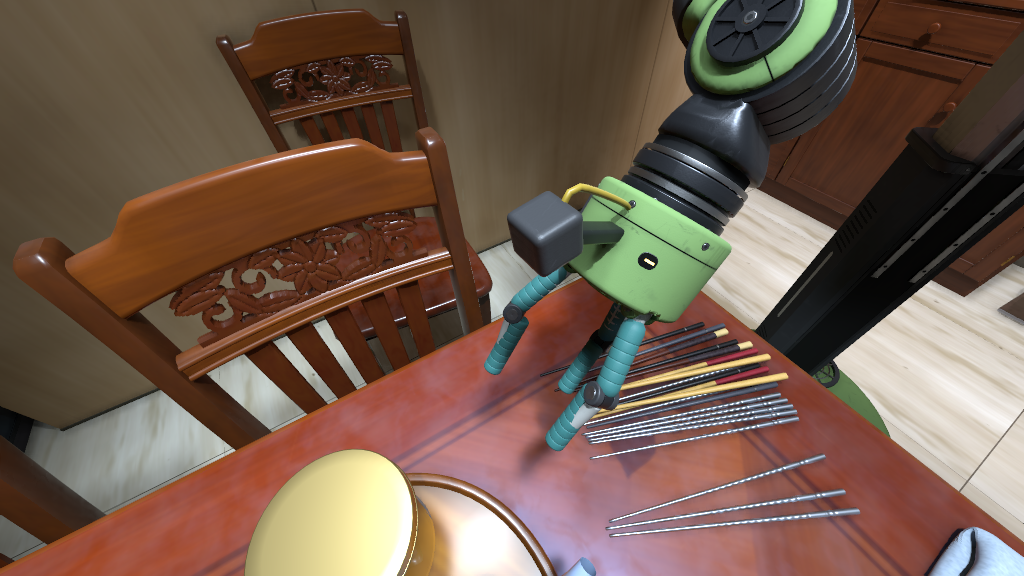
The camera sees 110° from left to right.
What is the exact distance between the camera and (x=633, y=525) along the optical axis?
0.329 meters

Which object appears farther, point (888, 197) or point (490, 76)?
point (490, 76)

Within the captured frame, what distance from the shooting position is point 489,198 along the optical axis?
150.7cm

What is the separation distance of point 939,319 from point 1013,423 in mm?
396

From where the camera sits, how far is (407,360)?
58.4cm

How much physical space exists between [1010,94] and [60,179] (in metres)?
1.672

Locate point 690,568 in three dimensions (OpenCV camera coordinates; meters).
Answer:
(0.152, 0.239, 0.309)

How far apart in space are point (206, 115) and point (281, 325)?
2.518ft

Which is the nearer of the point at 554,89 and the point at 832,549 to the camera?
the point at 832,549

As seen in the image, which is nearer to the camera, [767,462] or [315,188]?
[767,462]

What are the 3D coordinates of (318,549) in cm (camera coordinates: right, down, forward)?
(-12.0, 16.2, 22.5)

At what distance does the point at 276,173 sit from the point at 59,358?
4.219 ft

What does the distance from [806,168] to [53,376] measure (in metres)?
2.909

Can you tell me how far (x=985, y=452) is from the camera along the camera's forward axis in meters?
1.055

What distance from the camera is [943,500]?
336 mm

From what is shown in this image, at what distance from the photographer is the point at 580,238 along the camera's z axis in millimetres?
152

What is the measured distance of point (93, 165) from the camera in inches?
32.79

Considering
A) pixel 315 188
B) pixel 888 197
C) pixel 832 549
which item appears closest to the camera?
pixel 832 549

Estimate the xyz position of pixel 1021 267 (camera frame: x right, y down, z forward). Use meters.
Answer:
(2.127, -0.086, 1.515)

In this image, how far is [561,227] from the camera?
0.463 feet

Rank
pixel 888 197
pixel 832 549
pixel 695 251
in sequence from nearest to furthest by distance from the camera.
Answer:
pixel 695 251, pixel 832 549, pixel 888 197

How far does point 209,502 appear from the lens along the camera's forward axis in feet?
1.166

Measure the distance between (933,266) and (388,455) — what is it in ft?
2.907
